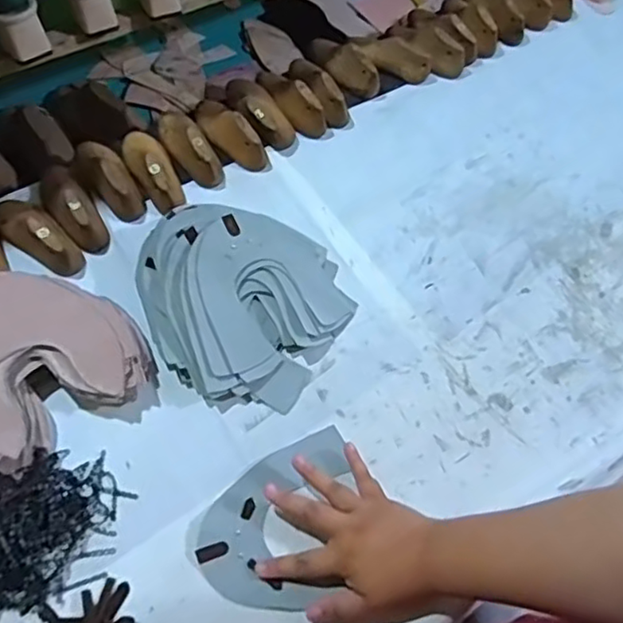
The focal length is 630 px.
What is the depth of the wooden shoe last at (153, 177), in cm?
79.9
